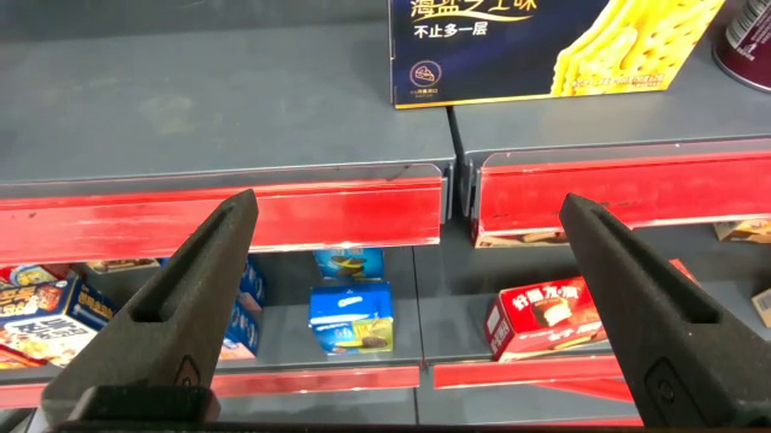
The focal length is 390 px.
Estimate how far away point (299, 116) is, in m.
0.23
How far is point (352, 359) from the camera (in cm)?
54.0
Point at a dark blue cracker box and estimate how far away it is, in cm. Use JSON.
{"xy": [352, 308], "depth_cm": 45.3}
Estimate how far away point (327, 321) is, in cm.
45.1
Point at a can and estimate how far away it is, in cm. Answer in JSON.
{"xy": [742, 47], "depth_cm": 22.1}
